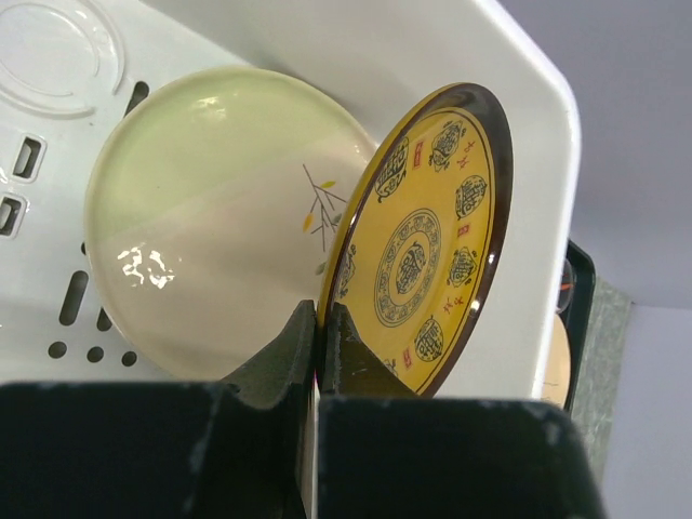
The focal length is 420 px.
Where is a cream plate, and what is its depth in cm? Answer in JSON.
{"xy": [222, 184], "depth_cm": 26.3}
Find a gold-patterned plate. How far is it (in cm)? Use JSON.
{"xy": [412, 264], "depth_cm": 19.4}
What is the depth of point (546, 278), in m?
0.256
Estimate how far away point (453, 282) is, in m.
0.223
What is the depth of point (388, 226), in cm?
16.7
